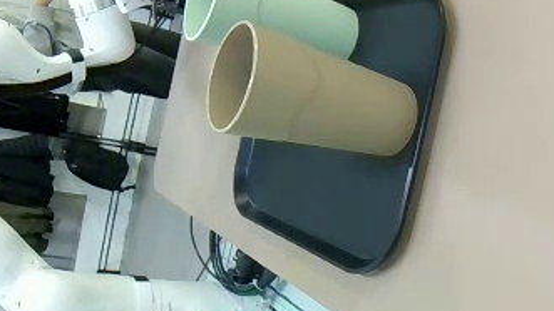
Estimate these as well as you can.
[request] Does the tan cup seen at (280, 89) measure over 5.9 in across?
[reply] No
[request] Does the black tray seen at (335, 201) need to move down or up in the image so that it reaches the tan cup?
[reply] Up
